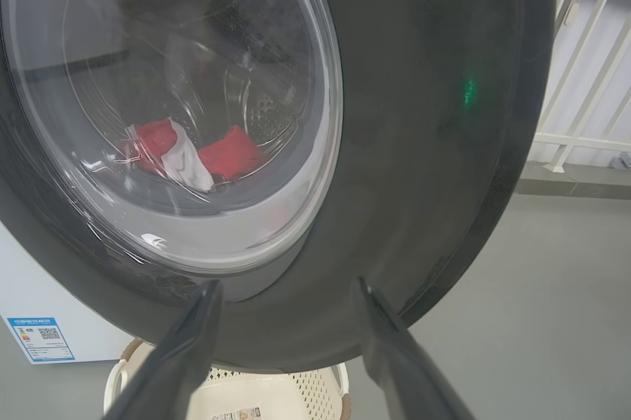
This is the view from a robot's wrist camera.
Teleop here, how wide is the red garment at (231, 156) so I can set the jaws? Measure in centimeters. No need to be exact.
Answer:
The red garment at (231, 156) is approximately 7 centimeters in width.
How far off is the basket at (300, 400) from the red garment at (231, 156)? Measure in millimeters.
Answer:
In the real scene, the red garment at (231, 156) and the basket at (300, 400) are separated by 399 millimeters, point to point.
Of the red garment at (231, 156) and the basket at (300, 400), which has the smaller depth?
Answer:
In the comparison between the red garment at (231, 156) and the basket at (300, 400), the closer to the camera is the red garment.
